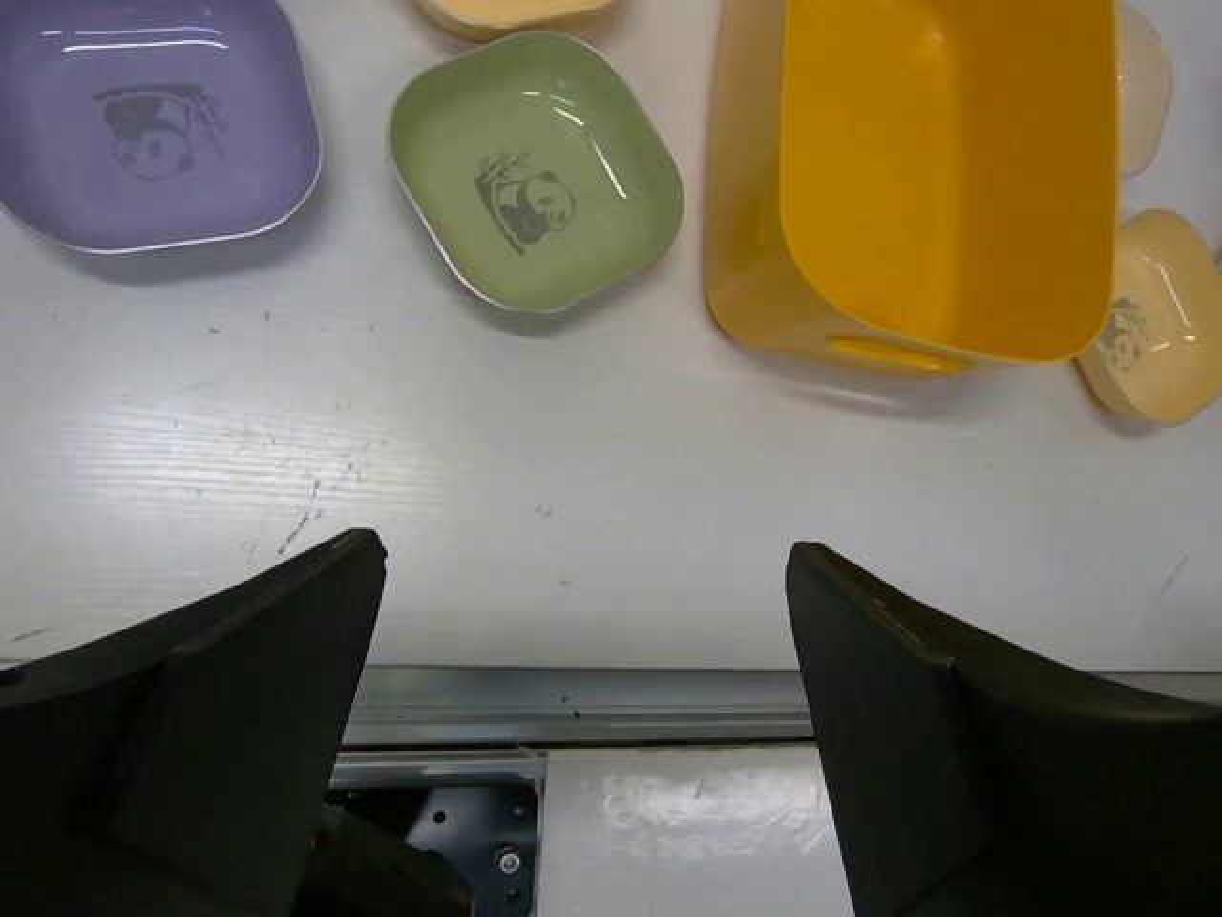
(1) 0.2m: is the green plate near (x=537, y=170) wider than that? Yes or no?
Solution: No
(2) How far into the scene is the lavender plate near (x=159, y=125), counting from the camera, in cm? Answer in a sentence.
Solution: The lavender plate near (x=159, y=125) lies at roughly 37.0cm from the camera.
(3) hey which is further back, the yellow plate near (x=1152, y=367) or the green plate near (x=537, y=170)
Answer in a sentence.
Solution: Out of the yellow plate near (x=1152, y=367) and the green plate near (x=537, y=170), the one further from the camera is the yellow plate.
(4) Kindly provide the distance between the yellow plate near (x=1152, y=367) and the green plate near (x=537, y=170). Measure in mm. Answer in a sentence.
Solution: The estimated distance from the green plate near (x=537, y=170) to the yellow plate near (x=1152, y=367) is 482mm.
